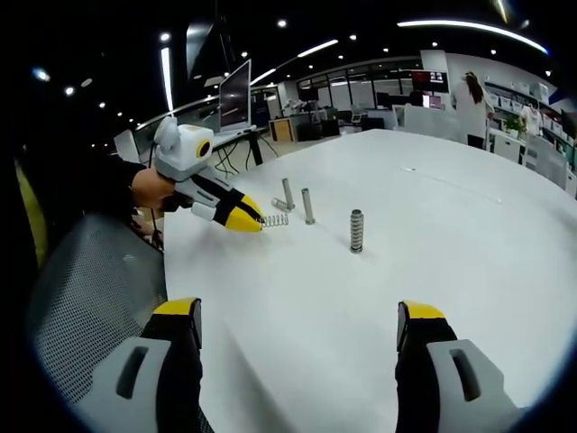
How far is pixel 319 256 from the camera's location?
247 mm

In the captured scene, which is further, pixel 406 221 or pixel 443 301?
pixel 406 221

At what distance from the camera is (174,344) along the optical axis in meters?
0.058

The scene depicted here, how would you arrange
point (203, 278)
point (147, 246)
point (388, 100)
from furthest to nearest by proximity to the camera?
point (388, 100), point (147, 246), point (203, 278)

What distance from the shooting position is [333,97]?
5385mm

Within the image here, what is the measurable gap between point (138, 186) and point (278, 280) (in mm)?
245

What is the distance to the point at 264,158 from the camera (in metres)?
3.949

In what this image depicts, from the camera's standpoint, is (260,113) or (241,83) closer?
(241,83)

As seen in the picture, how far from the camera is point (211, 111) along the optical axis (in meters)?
4.859

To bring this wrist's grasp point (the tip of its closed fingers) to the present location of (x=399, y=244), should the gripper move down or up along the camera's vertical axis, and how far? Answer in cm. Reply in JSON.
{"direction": "up", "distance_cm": 3.0}

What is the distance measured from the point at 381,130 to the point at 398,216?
93.9cm

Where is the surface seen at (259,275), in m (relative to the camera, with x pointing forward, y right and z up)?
(0.237, -0.048, -0.071)

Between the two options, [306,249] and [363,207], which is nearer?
[306,249]

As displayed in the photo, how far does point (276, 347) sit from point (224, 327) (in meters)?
0.065

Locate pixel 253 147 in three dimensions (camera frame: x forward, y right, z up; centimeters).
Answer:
(78.3, -18.6, 32.2)

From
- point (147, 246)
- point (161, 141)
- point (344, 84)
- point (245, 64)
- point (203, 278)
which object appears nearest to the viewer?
point (161, 141)

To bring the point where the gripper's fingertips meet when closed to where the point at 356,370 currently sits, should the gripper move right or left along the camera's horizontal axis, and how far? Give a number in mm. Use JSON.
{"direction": "right", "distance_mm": 47}

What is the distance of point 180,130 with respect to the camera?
192 millimetres

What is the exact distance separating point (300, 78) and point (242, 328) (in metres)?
7.176

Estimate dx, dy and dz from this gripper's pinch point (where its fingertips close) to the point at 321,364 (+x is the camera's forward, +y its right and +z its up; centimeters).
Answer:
(0.5, 1.8, -6.4)

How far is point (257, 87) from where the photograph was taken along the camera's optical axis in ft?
17.170

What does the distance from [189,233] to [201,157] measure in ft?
0.679

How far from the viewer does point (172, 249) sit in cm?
32.9

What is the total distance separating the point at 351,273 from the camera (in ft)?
0.697

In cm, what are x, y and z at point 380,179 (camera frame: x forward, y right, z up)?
(40.5, 19.3, 9.4)

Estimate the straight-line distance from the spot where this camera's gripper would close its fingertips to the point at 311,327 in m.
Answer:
0.059
